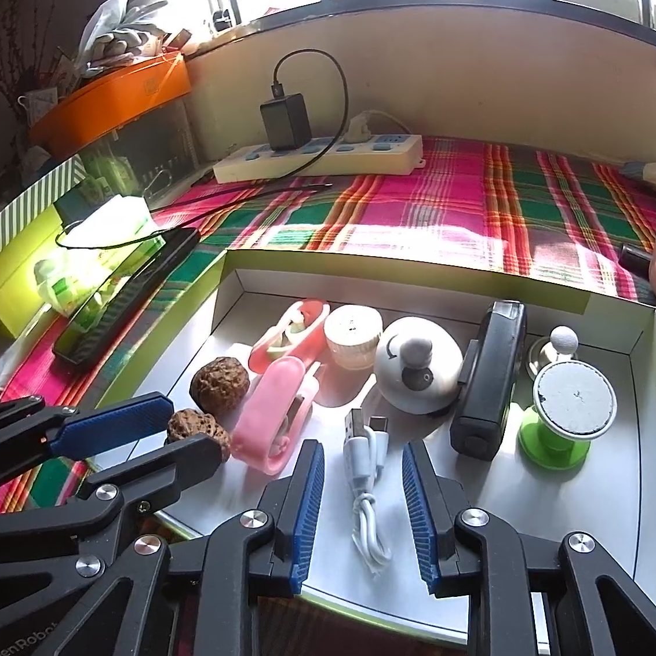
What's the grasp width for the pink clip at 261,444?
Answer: Approx. 26 millimetres.
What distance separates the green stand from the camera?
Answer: Approx. 125 millimetres.
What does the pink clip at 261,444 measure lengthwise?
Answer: Approx. 47 millimetres.
